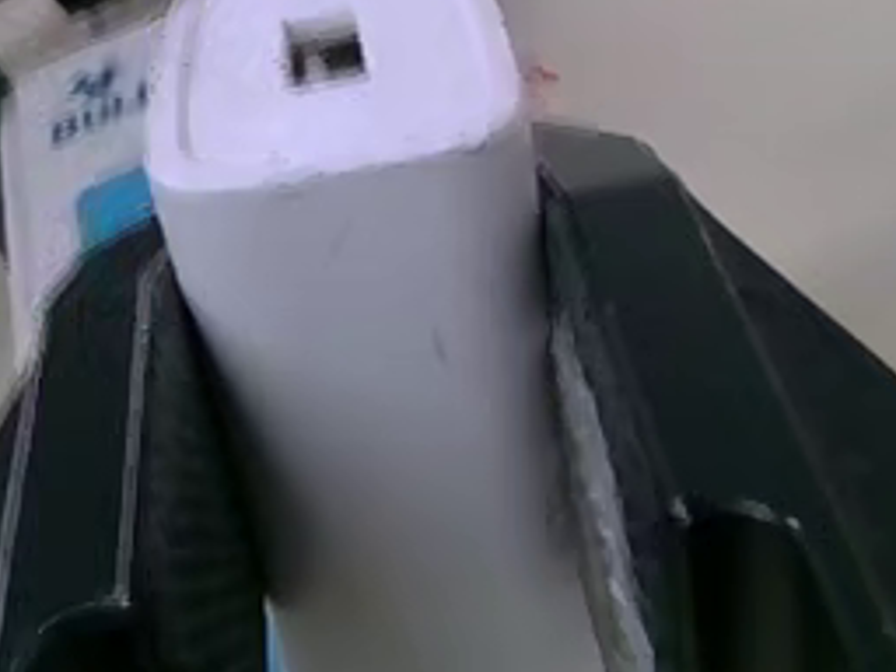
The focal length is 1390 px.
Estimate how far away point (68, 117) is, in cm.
20.6
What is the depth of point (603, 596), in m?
0.074
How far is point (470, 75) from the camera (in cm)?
7.9
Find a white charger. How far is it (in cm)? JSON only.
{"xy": [337, 134], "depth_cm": 7.7}
